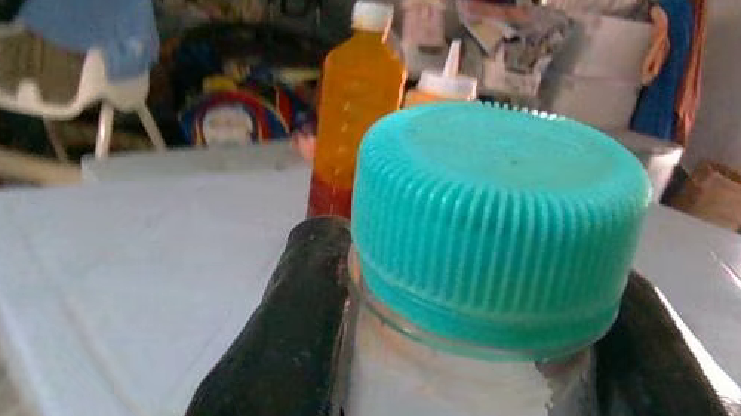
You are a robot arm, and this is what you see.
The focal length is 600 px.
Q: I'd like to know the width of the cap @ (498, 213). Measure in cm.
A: 3.1
